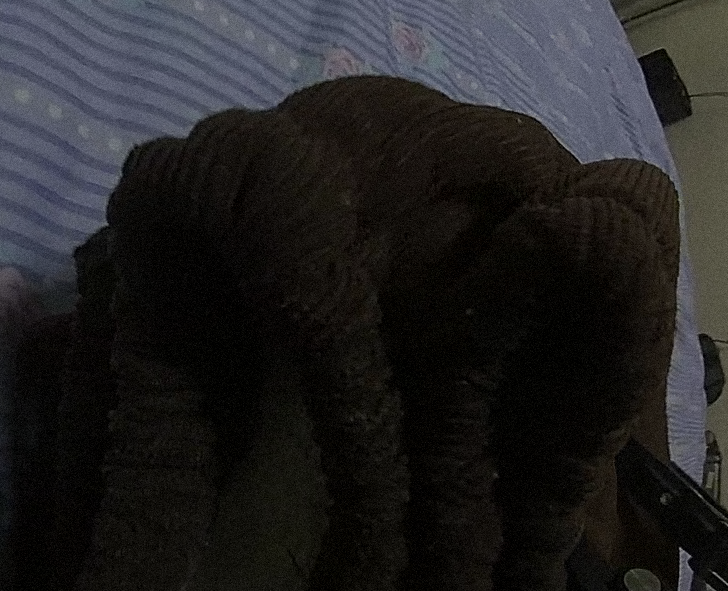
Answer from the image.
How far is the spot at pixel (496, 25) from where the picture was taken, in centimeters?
29.9cm from the camera.
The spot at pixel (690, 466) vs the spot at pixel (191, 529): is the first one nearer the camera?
no
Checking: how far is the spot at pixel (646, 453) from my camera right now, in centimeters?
That's 19.5cm.
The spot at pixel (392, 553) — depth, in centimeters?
About 6.7cm.
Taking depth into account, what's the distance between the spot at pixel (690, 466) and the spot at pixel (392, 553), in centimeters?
It comes to 69.9cm.
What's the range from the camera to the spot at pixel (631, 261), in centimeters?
I'd say 5.9cm.
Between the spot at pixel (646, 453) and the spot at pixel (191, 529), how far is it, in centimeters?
My estimate is 19.0cm.
